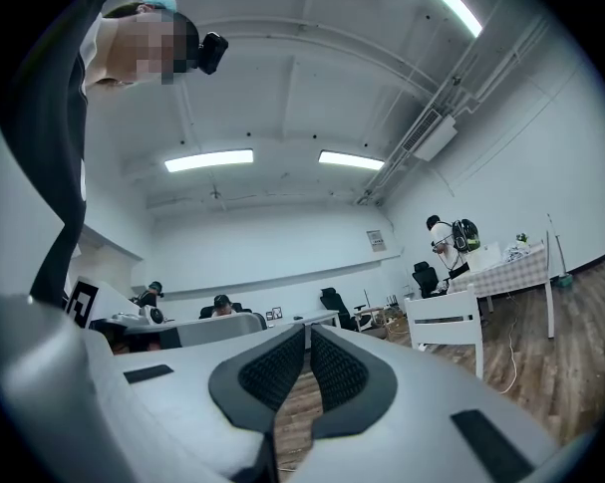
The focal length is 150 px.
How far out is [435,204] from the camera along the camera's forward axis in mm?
2439

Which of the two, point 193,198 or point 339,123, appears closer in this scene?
point 339,123

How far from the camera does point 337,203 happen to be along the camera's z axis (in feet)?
11.94

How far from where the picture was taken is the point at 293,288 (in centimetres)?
274.9

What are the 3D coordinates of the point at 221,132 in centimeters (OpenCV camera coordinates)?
(-122.7, -164.6, 185.4)

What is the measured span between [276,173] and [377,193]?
2.57 m

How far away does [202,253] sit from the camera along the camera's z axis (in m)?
2.56

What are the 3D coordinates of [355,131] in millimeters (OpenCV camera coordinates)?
(918, -1967, 2255)

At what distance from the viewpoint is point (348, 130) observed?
222.9 centimetres

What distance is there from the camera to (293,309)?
259.6 centimetres

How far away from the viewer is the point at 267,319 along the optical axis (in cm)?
243.6

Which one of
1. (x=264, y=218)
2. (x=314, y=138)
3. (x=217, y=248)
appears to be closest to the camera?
(x=314, y=138)

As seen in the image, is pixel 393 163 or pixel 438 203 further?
pixel 393 163

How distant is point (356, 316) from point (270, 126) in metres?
2.98

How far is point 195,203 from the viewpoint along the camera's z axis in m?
2.64

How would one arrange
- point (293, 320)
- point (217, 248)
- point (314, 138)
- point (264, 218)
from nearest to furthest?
1. point (293, 320)
2. point (314, 138)
3. point (217, 248)
4. point (264, 218)

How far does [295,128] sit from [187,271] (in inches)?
121.45

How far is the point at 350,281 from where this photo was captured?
3.02 meters

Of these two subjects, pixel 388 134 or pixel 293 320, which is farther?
pixel 388 134

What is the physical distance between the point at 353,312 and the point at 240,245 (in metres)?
2.60

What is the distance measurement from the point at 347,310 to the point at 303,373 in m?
1.40

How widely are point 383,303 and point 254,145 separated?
4017 millimetres

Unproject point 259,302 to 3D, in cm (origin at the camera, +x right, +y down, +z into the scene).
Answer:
(-77.7, 108.7, 252.9)
